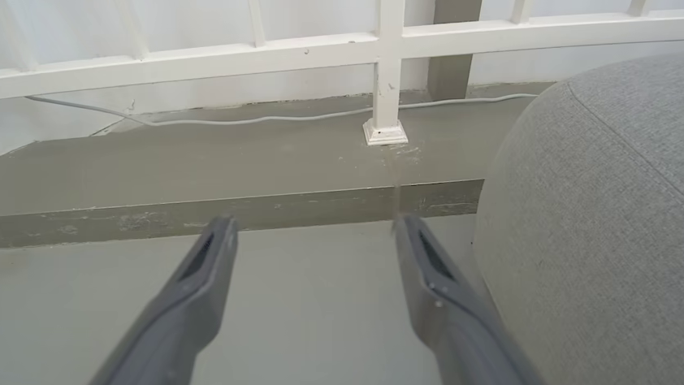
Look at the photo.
whats closer to the camera the grey cushion at (x=658, y=229) or point (x=276, y=166) grey cushion at (x=658, y=229)
whats closer to the camera point (x=122, y=360) or point (x=419, y=291) point (x=122, y=360)
whats closer to the camera point (x=591, y=134) or point (x=153, y=372) point (x=153, y=372)
whats closer to the camera point (x=564, y=147) or point (x=461, y=120) point (x=564, y=147)
Taking depth into account, what's the distance between the grey cushion at (x=658, y=229) and point (x=419, y=291)? Use centimeters. Leave out the unit. 23.2
